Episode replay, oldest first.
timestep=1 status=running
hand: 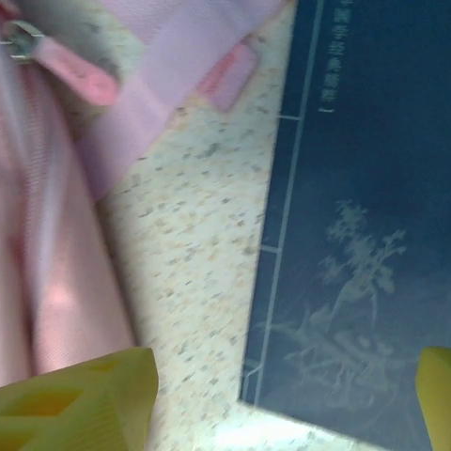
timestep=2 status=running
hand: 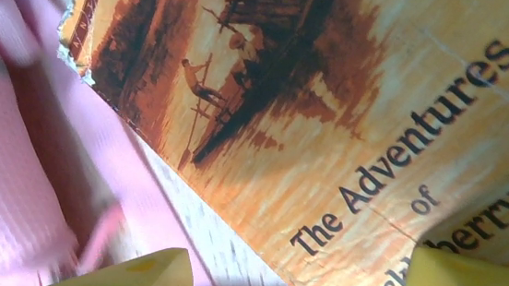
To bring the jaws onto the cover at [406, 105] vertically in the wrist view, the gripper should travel 1.6in up.
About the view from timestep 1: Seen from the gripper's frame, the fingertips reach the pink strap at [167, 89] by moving 1.9in to the left, 2.2in up and 3.7in forward.
